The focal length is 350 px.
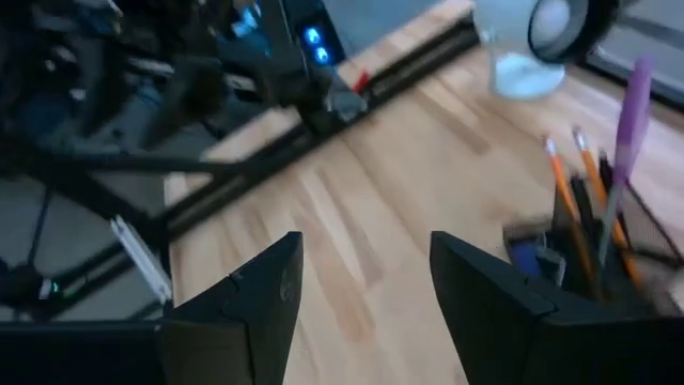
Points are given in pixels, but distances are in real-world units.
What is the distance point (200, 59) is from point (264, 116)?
47.0 cm

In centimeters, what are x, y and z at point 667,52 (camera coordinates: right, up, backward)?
(44.0, 18.7, -46.4)

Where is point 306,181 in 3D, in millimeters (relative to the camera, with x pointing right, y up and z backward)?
(-57, 18, -591)

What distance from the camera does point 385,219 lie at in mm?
493

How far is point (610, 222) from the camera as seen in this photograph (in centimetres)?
32.7

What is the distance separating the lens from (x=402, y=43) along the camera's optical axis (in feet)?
2.297

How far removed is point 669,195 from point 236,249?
0.568 metres

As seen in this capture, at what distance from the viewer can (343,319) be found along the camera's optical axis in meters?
0.436

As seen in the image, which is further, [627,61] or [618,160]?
[627,61]

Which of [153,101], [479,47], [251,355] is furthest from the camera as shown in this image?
[479,47]

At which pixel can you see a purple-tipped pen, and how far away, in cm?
[633, 102], 28.3 cm

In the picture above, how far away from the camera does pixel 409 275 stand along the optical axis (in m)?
0.436

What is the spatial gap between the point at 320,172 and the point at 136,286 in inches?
14.83

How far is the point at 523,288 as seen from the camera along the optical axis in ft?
0.225

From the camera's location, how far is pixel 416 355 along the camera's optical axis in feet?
1.258

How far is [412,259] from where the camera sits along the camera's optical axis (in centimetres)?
44.6

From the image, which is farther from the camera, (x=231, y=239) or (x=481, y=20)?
(x=231, y=239)

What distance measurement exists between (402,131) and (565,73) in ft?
0.842
